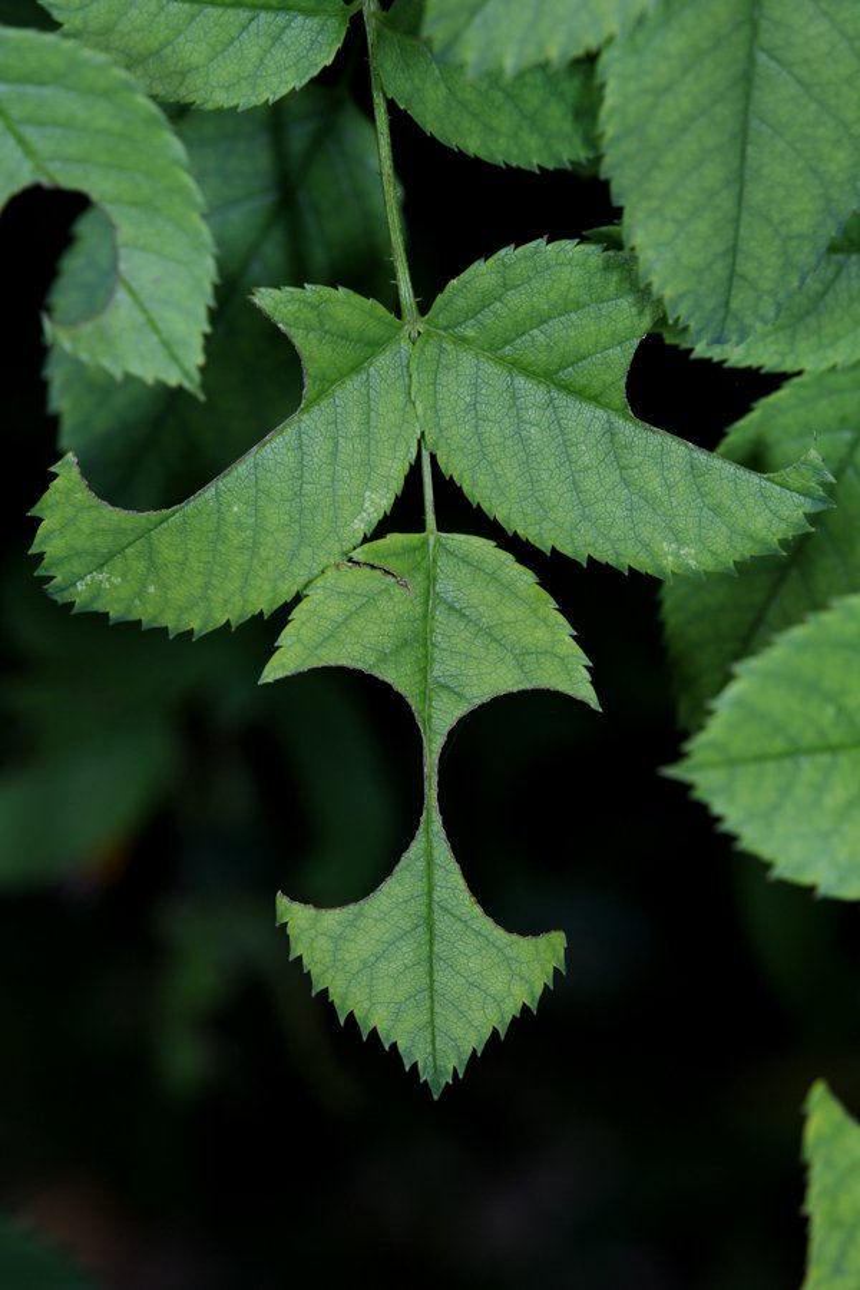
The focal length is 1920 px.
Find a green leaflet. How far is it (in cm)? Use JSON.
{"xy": [426, 899], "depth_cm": 17.2}
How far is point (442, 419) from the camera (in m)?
0.174
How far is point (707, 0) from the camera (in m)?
0.159
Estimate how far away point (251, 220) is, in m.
0.207
